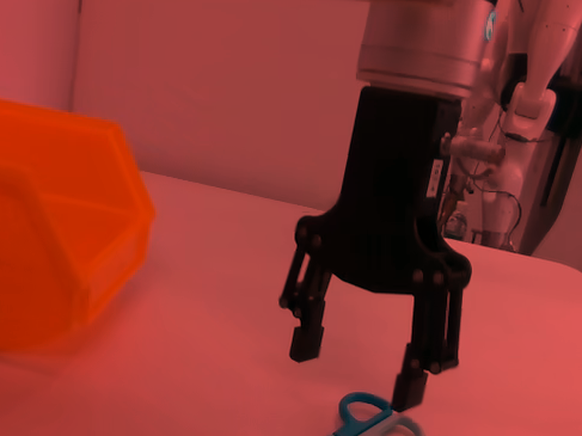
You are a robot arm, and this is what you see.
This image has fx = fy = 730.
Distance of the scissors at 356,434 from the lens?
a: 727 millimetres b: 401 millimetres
b
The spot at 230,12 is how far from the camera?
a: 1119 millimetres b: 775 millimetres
b
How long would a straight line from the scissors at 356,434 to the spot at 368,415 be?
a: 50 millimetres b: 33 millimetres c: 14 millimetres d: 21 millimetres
b
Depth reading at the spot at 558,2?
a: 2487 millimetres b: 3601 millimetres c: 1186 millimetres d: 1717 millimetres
d
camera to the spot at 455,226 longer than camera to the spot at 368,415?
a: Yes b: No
a
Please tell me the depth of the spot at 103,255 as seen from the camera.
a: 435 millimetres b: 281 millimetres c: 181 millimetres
a
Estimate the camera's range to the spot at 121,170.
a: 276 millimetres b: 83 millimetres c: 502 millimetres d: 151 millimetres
c
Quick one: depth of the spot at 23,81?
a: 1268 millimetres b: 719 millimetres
b
